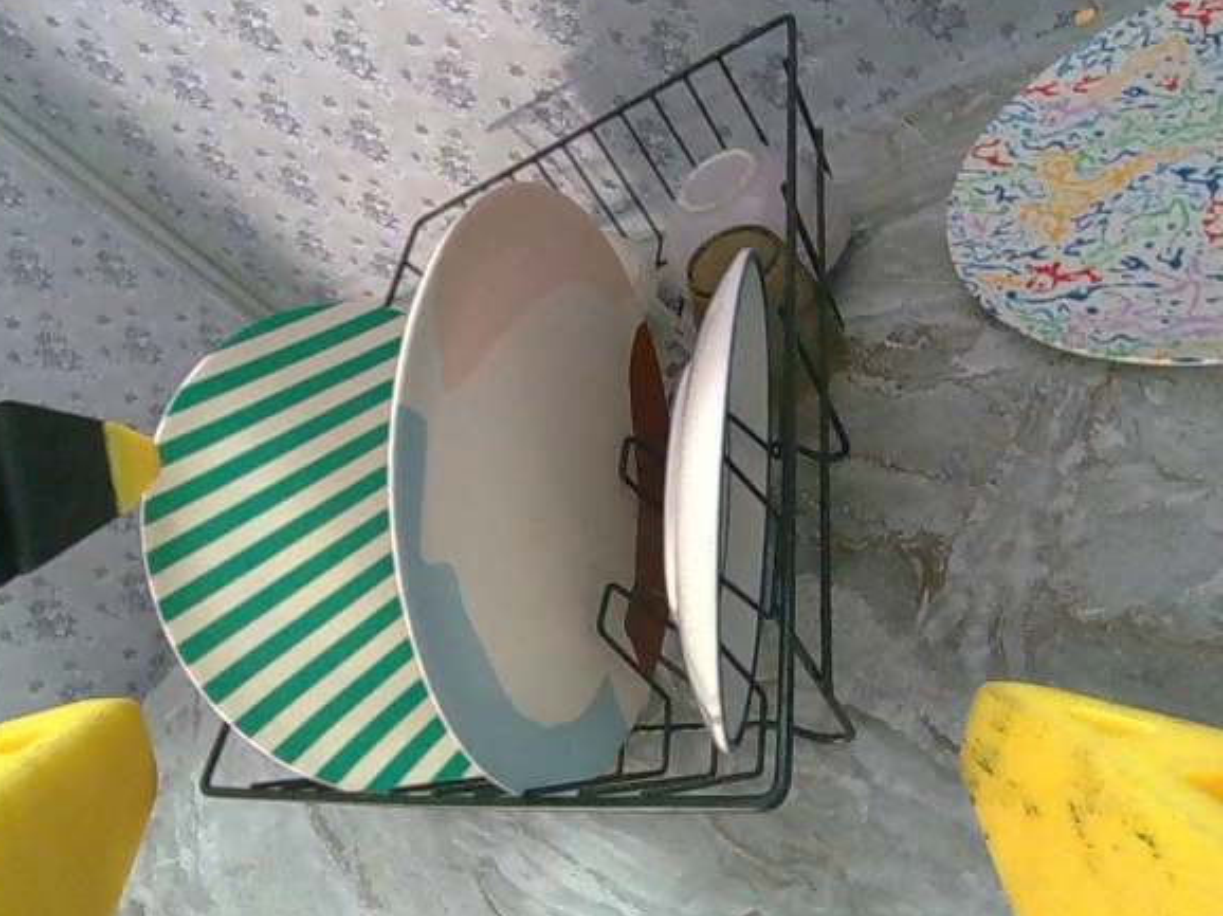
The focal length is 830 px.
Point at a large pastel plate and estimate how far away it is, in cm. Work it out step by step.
Pixel: (527, 483)
Edge pixels: (512, 185), (522, 792)
Apparent size = √((522 - 512)² + (792 - 185)²) = 607 px
Real size ≈ 23.2 cm
Distance from the camera = focal length × real size / apparent size = 830 × 23.2 / 607 = 31.7 cm
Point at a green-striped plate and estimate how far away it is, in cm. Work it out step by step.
Pixel: (282, 523)
Edge pixels: (255, 323), (334, 788)
Apparent size = √((334 - 255)² + (788 - 323)²) = 472 px
Real size ≈ 21.8 cm
Distance from the camera = focal length × real size / apparent size = 830 × 21.8 / 472 = 38.3 cm
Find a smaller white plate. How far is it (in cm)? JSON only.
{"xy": [716, 483], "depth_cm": 24.8}
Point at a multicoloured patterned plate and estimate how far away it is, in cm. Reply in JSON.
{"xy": [1107, 187], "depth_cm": 41.8}
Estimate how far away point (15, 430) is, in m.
0.28
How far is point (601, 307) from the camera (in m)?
0.40
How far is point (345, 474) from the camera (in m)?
0.41
